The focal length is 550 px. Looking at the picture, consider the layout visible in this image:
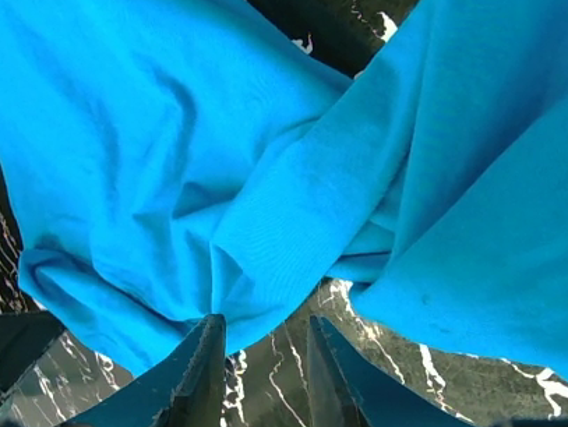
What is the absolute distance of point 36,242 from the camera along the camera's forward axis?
1.267ft

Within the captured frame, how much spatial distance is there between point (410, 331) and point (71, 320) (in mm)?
277

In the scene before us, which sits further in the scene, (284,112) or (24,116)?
(24,116)

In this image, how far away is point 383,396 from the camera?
0.088m

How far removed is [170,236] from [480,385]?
0.164 meters

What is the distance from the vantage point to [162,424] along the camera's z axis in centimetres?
7.5

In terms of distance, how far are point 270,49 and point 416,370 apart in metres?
0.149

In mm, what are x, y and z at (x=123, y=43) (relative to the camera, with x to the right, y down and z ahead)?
(-65, -68, 225)

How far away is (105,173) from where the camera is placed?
0.979 feet

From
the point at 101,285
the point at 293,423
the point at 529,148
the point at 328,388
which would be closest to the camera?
the point at 328,388

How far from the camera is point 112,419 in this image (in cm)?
7.7

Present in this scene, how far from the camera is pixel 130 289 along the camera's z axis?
0.341 m

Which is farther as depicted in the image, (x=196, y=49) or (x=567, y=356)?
(x=196, y=49)

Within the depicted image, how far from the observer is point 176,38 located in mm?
209

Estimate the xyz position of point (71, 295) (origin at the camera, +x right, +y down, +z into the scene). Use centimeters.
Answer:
(-14.4, 5.5, 36.4)

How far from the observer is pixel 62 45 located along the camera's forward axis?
260 mm

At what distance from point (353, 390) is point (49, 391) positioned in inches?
20.31

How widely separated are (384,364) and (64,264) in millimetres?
230

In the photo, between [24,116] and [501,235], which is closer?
[501,235]

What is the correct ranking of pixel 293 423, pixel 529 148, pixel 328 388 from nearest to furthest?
pixel 328 388 → pixel 529 148 → pixel 293 423

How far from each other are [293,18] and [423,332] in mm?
128

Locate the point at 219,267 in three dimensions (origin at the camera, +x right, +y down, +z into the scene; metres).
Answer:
(-0.031, 0.026, 0.258)

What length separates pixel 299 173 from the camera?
0.192m
